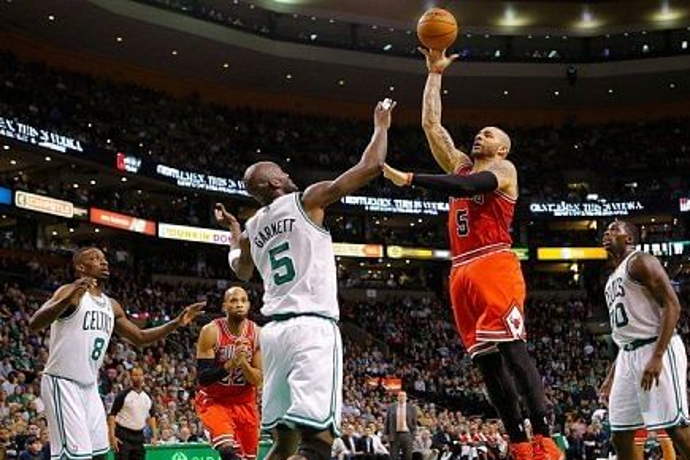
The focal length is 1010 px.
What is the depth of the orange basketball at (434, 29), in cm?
675.8
